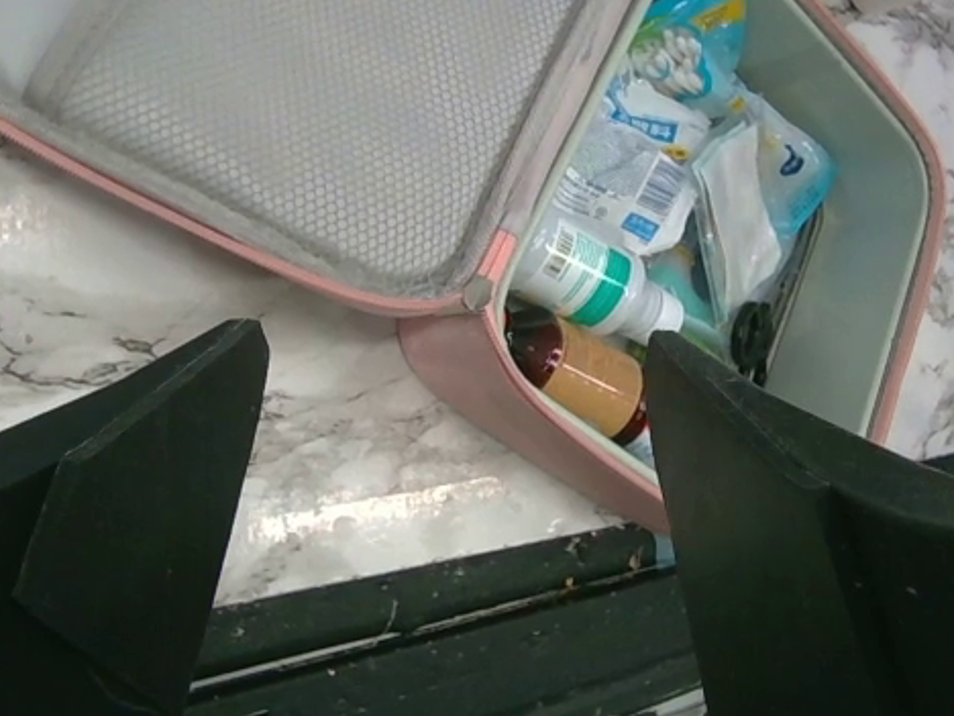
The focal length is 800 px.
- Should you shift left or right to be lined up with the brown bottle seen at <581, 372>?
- right
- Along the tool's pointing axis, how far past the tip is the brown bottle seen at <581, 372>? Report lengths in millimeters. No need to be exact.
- 97 mm.
